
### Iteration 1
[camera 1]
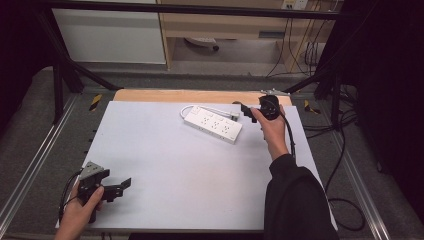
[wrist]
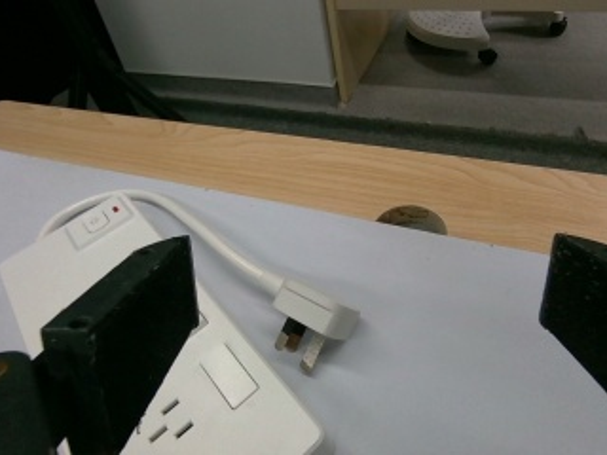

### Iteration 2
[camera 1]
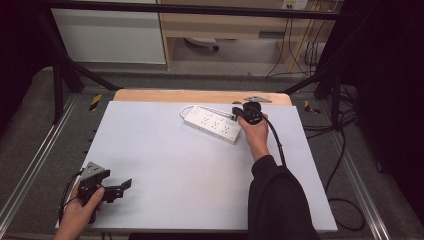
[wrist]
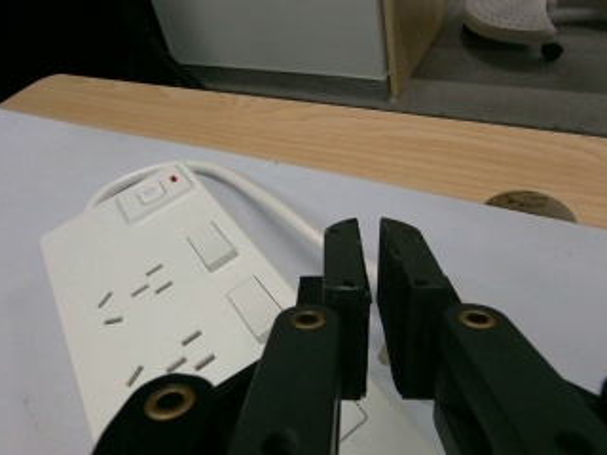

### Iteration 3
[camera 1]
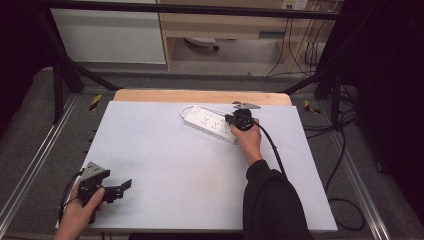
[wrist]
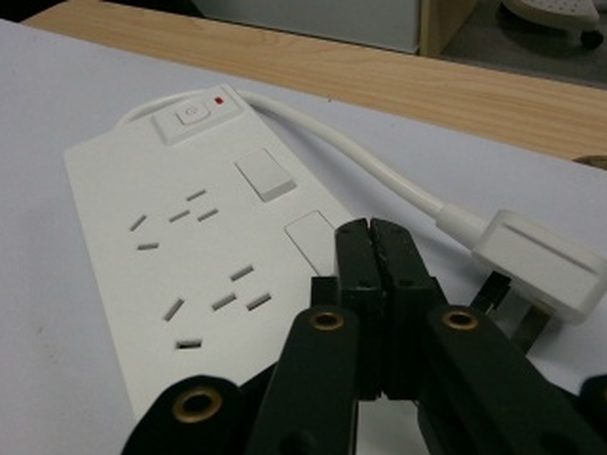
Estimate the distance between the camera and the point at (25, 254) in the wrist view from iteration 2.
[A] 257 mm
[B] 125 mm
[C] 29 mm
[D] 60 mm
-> A
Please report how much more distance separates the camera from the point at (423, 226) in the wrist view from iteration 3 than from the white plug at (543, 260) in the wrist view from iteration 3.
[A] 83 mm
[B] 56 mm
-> B
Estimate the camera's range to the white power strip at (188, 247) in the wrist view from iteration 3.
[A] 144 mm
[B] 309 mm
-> A
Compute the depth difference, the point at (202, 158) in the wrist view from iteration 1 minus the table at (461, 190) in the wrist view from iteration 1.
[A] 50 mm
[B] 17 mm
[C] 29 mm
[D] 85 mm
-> D
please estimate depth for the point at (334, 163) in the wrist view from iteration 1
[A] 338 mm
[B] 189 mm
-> A
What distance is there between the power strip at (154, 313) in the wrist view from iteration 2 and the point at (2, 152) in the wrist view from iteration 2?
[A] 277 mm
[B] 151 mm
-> A
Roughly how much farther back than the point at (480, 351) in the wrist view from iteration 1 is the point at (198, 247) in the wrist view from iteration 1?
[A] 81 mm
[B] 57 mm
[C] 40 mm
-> A
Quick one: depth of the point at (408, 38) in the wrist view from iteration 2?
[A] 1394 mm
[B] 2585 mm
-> A
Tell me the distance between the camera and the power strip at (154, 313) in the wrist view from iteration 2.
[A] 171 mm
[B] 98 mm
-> A
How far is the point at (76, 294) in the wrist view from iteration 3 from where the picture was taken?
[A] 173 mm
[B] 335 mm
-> A
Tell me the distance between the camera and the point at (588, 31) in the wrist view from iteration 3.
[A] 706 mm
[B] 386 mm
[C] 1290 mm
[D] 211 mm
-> C
